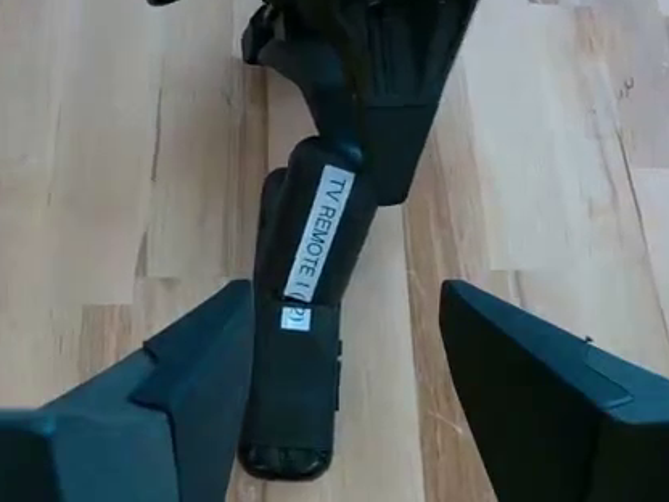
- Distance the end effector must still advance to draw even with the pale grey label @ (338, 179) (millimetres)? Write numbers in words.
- One hundred four millimetres
